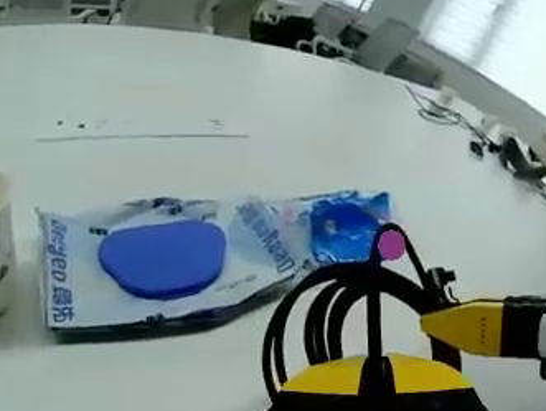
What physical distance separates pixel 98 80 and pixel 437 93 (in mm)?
1440

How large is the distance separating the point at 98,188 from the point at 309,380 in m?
0.305

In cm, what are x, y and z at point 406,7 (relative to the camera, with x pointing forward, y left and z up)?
(248.7, -104.1, 171.9)

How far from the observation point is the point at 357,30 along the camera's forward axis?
241.6 cm

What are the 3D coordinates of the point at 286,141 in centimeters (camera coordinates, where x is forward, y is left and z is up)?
(52.3, -1.8, 9.7)

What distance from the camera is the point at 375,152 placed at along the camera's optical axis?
59.6cm

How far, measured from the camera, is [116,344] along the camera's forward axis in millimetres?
210

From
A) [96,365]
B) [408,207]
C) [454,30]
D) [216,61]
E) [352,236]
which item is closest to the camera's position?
[96,365]

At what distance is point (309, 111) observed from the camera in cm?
65.6

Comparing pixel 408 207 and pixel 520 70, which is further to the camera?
pixel 520 70

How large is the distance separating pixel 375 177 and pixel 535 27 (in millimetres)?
2188

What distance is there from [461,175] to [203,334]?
0.635m

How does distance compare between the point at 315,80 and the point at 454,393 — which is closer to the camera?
the point at 454,393

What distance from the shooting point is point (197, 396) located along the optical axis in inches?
7.82

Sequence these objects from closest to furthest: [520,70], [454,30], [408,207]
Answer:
1. [408,207]
2. [520,70]
3. [454,30]

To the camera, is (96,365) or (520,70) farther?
(520,70)

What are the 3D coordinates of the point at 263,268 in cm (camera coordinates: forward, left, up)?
(28.4, 0.9, -5.1)

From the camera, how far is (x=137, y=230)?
282mm

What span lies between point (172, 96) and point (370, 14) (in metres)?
2.999

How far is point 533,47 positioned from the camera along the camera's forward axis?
5.392 feet

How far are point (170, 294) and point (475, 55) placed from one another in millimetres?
2590

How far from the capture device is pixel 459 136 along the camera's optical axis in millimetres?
931

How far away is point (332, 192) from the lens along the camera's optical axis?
447 mm
